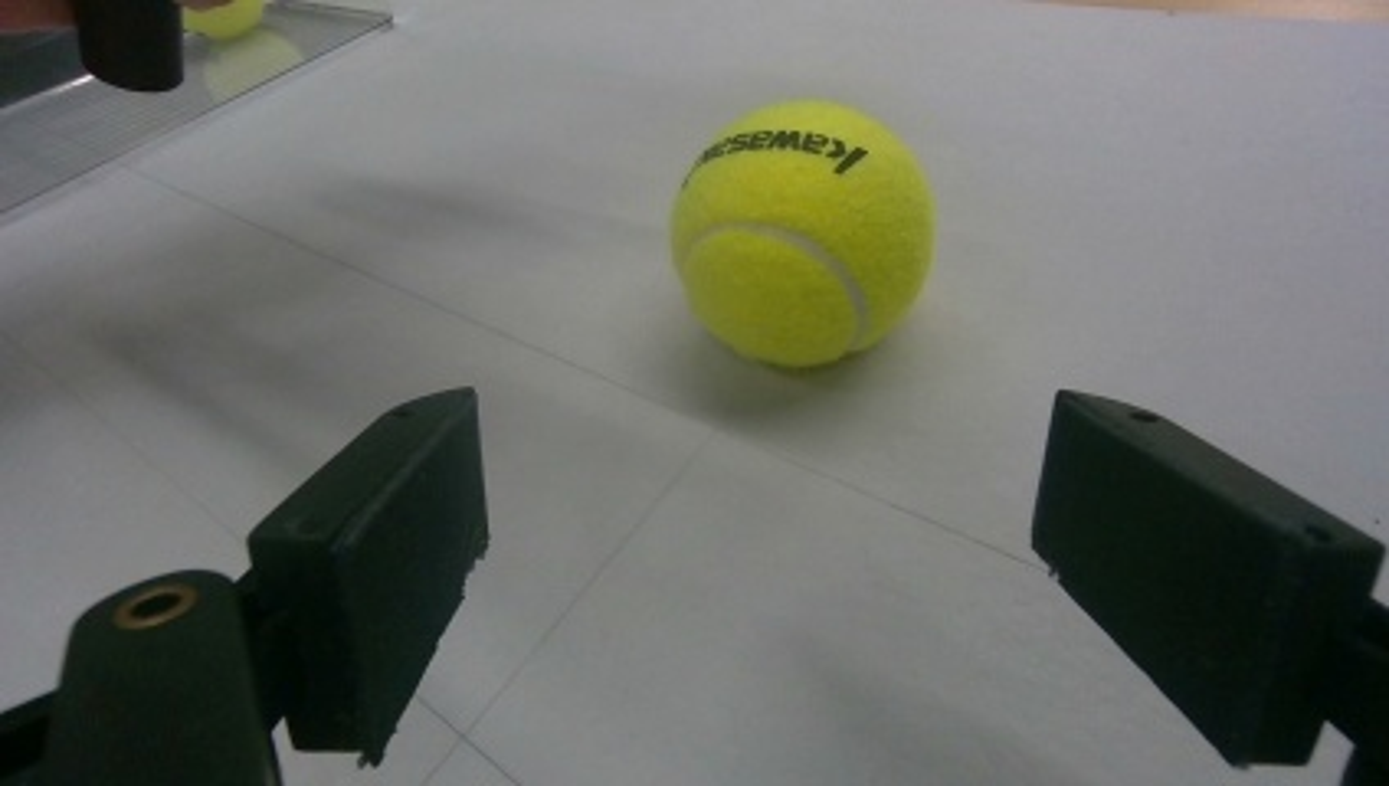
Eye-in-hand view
Query: Tell me how wide the tennis ball at [804, 221] is. I need it in cm. No need to be exact.
Result: roughly 6cm
